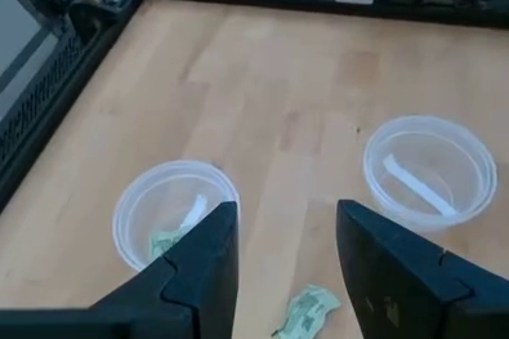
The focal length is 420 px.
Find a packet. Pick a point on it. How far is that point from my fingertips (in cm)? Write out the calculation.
Where the fingertips would meet: pixel (284, 213), depth: about 11.0 cm
Packet: pixel (306, 317), depth: about 33.4 cm
Forward = object depth - fingertip depth = 33.4 - 11.0 = 22.4 cm
Right of the fingertips: about 3.8 cm
Down from the fingertips: about 12.3 cm
Distance = sqrt(forward^2 + right^2 + down^2) = sqrt(22.4^2 + 3.8^2 + 12.3^2) = 25.8 cm
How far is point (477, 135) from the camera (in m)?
0.432
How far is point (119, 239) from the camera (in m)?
0.338
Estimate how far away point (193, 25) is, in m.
0.585
